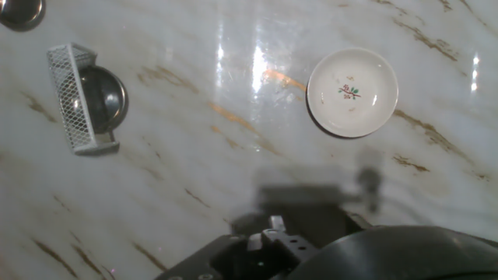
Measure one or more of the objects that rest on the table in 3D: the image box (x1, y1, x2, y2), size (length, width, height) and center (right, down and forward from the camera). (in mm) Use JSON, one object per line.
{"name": "white metal mesh basket", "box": [47, 43, 119, 155], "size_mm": [116, 39, 63], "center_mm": [-187, -43, 399]}
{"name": "white bowl", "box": [307, 48, 398, 138], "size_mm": [100, 98, 17], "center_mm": [119, -55, 412]}

